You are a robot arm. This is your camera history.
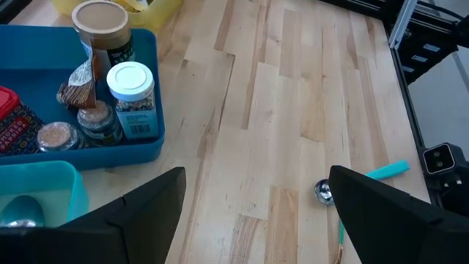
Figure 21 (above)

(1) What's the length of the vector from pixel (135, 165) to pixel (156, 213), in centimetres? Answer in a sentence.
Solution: A straight line from pixel (135, 165) to pixel (156, 213) would be 25.7 centimetres long.
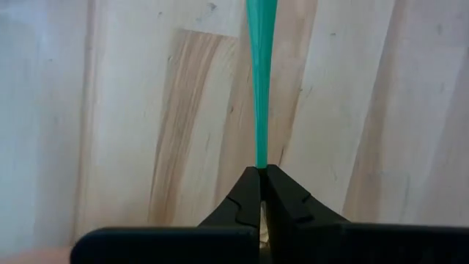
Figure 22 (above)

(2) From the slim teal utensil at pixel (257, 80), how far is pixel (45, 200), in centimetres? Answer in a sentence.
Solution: The real-world distance between the slim teal utensil at pixel (257, 80) and pixel (45, 200) is approximately 18.1 centimetres.
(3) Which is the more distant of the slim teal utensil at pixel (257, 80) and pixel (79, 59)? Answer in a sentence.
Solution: When the slim teal utensil at pixel (257, 80) and pixel (79, 59) are compared by camera distance, the farther is pixel (79, 59).
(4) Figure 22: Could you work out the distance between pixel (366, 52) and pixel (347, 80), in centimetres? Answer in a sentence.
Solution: The real-world distance between pixel (366, 52) and pixel (347, 80) is approximately 2.0 centimetres.
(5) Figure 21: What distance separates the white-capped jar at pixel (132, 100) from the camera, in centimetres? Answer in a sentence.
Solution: The distance from the camera to the white-capped jar at pixel (132, 100) comes out to 24.6 centimetres.
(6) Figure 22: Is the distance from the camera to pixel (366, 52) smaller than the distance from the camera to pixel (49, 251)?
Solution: yes
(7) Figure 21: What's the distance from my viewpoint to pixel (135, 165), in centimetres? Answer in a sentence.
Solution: Pixel (135, 165) appears at a camera distance of 31.0 centimetres.
